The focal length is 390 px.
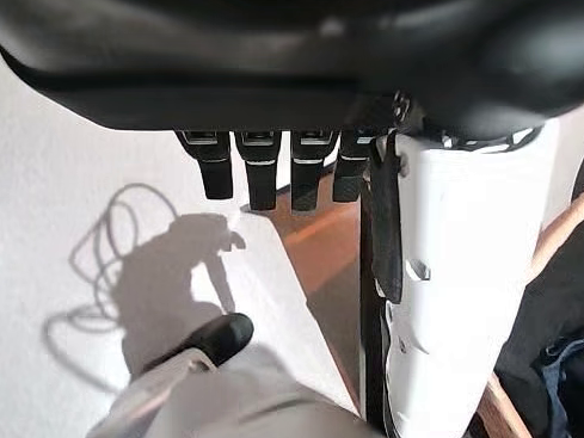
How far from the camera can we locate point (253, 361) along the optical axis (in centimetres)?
60.6

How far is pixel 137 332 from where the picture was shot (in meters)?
0.550

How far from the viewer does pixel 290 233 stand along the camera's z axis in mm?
653

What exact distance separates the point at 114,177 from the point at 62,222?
94mm

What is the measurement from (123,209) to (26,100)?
195 mm

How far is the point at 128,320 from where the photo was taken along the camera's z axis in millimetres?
548

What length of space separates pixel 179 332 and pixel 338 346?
27.0 cm

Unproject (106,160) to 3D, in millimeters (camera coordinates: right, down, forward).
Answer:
(-270, -85, 562)

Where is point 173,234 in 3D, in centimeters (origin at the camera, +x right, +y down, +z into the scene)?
(-18.0, 2.4, 58.5)

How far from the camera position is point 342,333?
0.666 metres

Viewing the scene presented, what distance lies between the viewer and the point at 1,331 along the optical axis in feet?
1.623

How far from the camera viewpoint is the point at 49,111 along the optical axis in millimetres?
544

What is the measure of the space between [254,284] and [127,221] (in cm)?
21.7

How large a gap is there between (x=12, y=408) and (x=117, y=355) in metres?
0.138

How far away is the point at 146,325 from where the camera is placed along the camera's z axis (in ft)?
1.822

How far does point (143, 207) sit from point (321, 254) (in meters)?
0.299

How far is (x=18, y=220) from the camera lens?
20.43 inches

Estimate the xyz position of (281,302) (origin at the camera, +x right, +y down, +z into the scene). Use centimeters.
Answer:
(-1.8, 14.0, 63.4)
